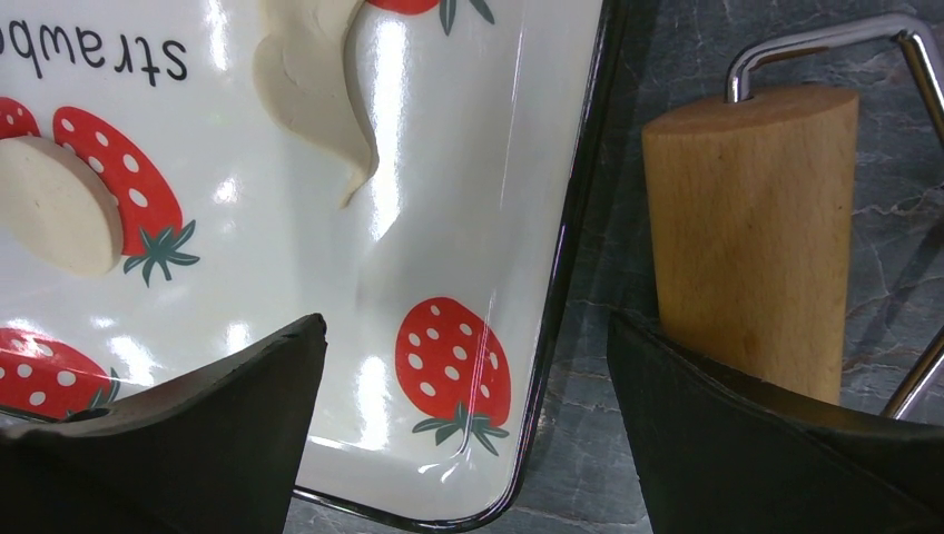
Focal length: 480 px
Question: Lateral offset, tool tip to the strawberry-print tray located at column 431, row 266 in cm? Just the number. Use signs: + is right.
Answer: -1.1

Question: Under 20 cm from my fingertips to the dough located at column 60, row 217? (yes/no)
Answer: Yes.

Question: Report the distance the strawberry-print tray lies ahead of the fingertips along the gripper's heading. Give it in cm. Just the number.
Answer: 1.6

